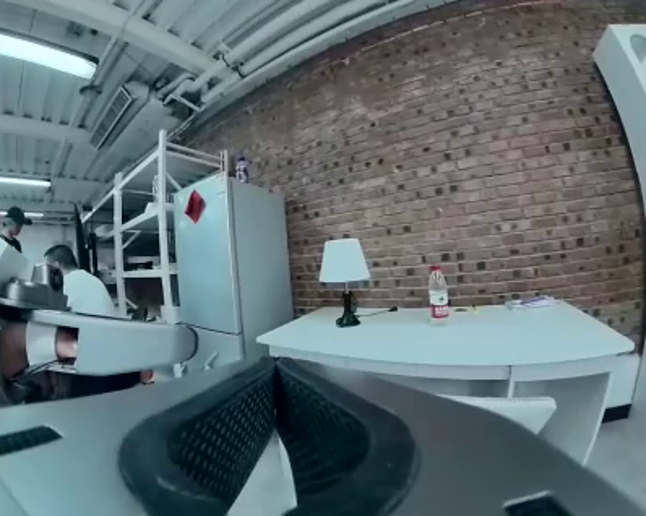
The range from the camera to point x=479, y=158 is 114.6 cm.
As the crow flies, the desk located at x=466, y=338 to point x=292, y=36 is 190.7 cm.
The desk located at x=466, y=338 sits 76.5 cm from the camera.
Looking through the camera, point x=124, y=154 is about 236.5 cm away.
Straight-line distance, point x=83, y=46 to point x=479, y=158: 295.2 cm.
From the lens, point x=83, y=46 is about 95.4 cm away.
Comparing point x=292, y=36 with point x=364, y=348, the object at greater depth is point x=292, y=36.
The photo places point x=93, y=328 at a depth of 9.3 cm.
